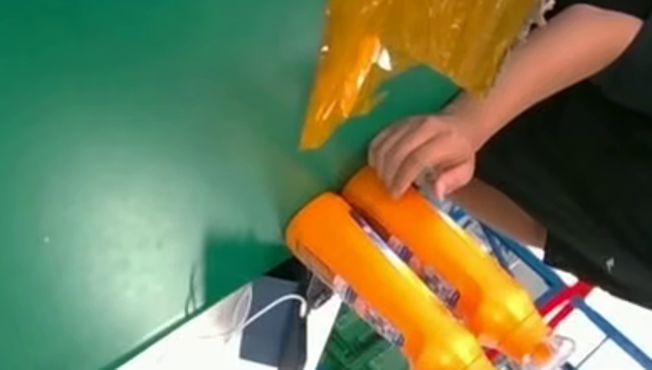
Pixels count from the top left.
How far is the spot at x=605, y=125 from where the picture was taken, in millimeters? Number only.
843
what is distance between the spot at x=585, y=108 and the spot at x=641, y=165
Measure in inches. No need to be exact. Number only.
3
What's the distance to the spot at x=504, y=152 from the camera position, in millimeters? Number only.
929
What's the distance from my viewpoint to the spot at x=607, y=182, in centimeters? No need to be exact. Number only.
85
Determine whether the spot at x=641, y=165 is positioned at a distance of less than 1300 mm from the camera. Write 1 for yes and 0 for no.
1
